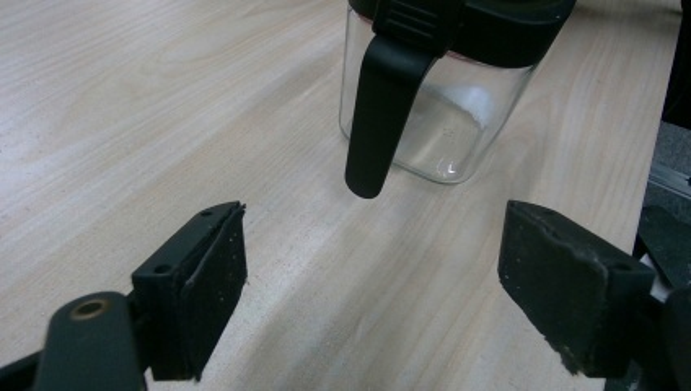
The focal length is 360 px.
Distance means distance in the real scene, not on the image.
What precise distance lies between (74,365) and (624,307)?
88 millimetres

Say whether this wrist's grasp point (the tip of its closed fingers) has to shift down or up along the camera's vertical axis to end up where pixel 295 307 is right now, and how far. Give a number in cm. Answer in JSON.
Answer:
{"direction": "down", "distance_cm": 3.4}

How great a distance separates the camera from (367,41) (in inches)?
5.11

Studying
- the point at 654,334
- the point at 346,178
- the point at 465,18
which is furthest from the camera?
the point at 346,178

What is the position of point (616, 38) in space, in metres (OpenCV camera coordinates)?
(0.208, -0.121, 0.270)

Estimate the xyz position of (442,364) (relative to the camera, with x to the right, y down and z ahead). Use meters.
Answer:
(0.034, 0.059, 0.124)

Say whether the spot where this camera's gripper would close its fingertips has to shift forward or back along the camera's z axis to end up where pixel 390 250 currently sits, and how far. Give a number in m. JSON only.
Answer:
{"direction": "forward", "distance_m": 0.035}

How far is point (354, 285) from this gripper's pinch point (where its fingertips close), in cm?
3.8

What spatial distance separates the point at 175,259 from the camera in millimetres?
68

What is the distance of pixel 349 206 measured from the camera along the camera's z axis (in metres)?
0.16

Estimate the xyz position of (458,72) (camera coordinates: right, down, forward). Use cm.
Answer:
(4.0, -4.4, 12.5)

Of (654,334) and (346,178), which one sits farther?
(346,178)

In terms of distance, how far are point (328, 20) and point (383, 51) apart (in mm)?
167

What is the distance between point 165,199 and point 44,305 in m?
0.06

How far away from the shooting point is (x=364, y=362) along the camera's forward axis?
0.402ft

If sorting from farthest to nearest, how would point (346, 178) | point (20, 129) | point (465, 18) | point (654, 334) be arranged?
point (20, 129) → point (346, 178) → point (465, 18) → point (654, 334)

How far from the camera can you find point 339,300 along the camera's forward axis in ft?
0.44

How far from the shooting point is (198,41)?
0.22 m

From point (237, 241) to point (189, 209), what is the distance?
0.235ft

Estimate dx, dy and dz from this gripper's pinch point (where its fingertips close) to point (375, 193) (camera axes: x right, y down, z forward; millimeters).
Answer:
(2, -9, 25)

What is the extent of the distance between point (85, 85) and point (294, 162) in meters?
0.12

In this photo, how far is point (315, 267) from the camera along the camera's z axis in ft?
0.46

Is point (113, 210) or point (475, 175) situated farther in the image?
point (475, 175)

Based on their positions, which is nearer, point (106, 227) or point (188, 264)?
point (188, 264)

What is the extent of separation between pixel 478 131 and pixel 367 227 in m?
0.06

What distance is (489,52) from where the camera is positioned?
11.1 cm

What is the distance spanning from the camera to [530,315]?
0.270 feet
